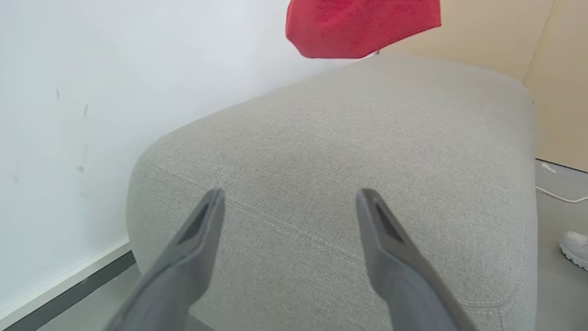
Operator: The spot at (200, 327) and the seat at pixel (362, 154): which one is nearer to the camera?
Robot: The seat at pixel (362, 154).
Operator: Estimate how far from the lens the spot at (57, 311) is. (in m)
Robot: About 0.568m.
Operator: How far does the camera sit from the spot at (202, 226)? (in m)
Robot: About 0.094m.
